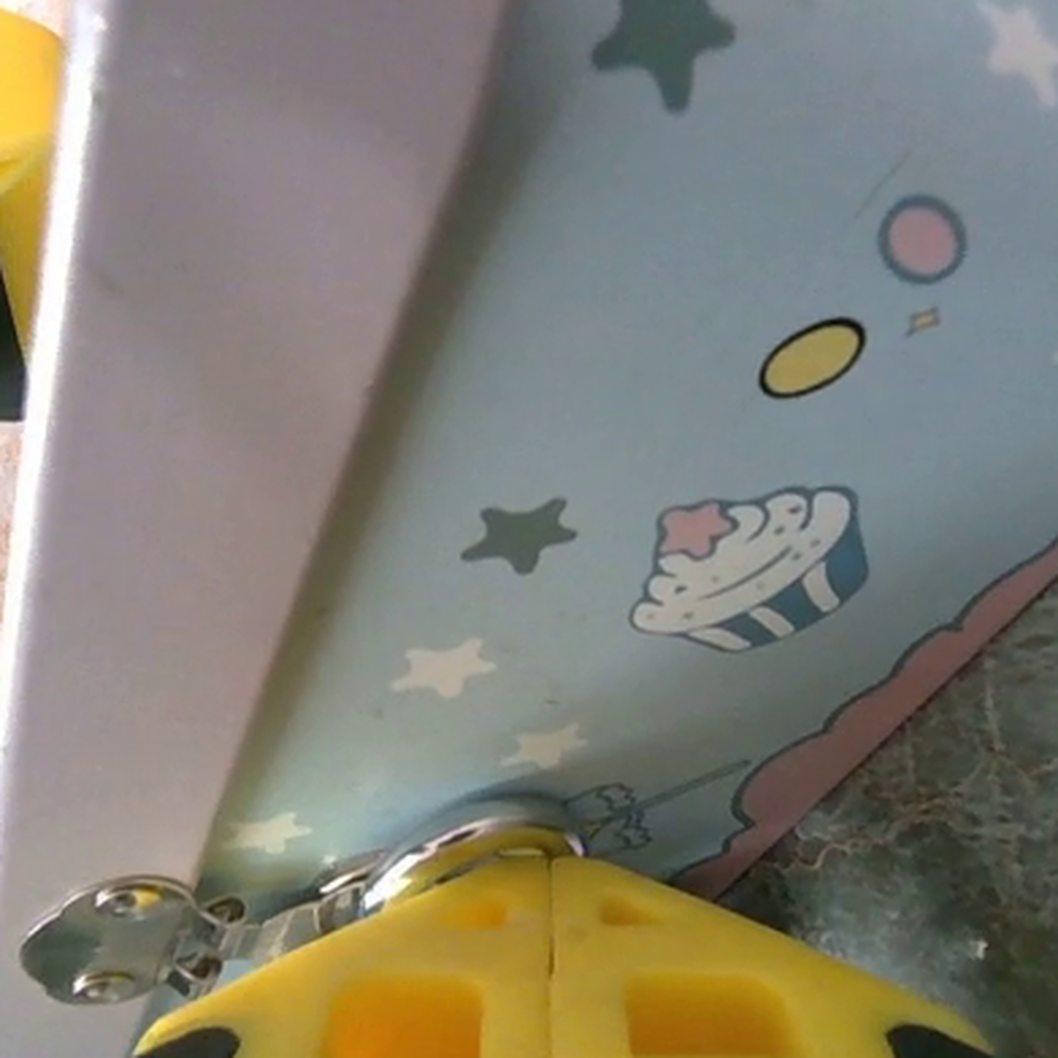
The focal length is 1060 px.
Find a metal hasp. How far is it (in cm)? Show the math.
Location: (128, 937)
Edge pixels: (25, 965), (581, 847)
Span in the image = sqrt((581 - 25)^2 + (965 - 847)^2) = 568 px
Physical span: about 4.7 cm
Depth = focal length * physical span / span in the image = 1060 * 4.7 / 568 = 8.8 cm
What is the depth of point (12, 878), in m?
0.077
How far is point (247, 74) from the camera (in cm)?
4.0
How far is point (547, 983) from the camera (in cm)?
6.9
